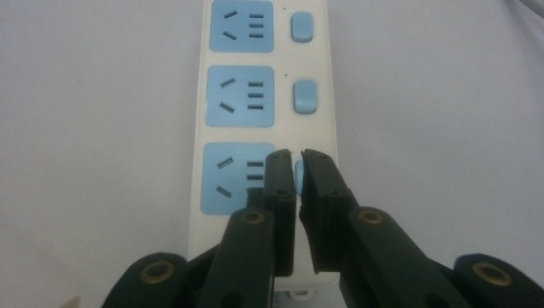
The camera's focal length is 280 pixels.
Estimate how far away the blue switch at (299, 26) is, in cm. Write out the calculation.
Physical size: about 1.1 cm
Edge pixels: (291, 26), (312, 26)
Size in pixels = 312 - 291 = 21 px
Distance = focal length * physical size / size in pixels = 280 * 1.1 / 21 = 14.7 cm
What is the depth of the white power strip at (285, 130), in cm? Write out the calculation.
Physical size: about 6.9 cm
Edge pixels: (196, 126), (335, 133)
Size in pixels = sqrt((335 - 196)^2 + (133 - 126)^2) = 139 px
Distance = focal length * physical size / size in pixels = 280 * 6.9 / 139 = 13.9 cm
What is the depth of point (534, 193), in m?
0.169
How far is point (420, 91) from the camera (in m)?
0.181
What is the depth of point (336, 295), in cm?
14.8
